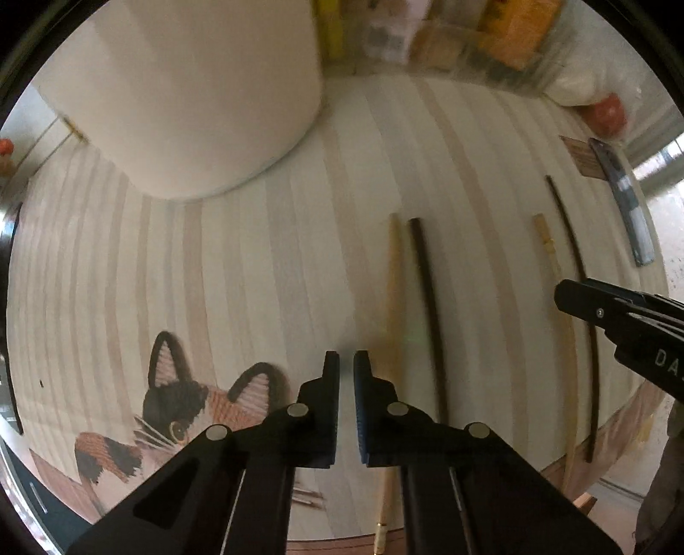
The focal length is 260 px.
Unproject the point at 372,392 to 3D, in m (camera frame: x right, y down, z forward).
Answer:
(0.010, 0.037, 0.088)

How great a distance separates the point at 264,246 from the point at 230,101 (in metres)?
0.08

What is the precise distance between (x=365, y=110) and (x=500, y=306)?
15.4 cm

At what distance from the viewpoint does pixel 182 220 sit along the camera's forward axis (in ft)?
0.45

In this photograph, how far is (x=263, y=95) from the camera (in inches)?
3.86

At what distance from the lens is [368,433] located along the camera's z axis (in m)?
0.07

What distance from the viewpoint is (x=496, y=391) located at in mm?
124

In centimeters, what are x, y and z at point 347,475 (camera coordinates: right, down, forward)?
(0.1, 10.1, 11.7)

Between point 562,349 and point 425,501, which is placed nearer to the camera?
point 425,501

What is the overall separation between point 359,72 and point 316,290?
0.18m

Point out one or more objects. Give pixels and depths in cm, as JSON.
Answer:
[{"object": "cream utensil holder", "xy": [193, 94], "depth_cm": 7.3}, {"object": "light chopstick", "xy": [394, 282], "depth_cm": 13.2}]

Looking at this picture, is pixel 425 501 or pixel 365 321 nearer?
pixel 425 501

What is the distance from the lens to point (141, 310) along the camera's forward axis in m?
0.13

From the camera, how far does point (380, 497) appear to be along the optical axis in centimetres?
11.4

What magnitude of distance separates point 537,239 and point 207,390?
0.735 ft

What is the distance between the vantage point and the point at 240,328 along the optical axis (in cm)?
12.9

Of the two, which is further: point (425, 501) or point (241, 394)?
point (241, 394)

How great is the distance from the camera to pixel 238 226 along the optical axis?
0.449 ft
